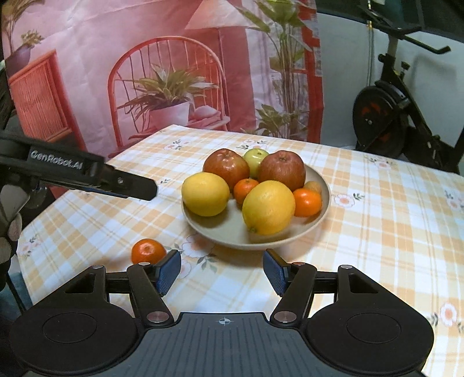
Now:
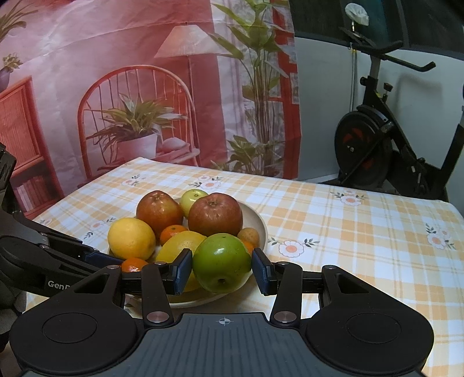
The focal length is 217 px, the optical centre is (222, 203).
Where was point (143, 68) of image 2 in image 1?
[174, 39]
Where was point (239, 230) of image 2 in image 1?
[303, 184]
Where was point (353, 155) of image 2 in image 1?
[371, 128]
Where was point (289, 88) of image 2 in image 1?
[313, 61]
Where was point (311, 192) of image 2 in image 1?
[349, 157]
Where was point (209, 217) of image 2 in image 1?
[282, 170]
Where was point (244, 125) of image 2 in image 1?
[272, 94]
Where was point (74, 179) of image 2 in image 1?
[103, 150]
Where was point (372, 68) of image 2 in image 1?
[390, 46]
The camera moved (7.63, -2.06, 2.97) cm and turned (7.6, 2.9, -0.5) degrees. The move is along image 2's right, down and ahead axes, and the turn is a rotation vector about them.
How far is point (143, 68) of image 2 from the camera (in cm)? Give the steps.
Same point in image 1: (174, 39)
Lens distortion: too large to triangulate
Depth by eye ≈ 57.2 cm
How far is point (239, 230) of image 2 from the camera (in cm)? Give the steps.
Same point in image 1: (303, 184)
Lens distortion: too large to triangulate
Depth by eye ≈ 25.2 cm
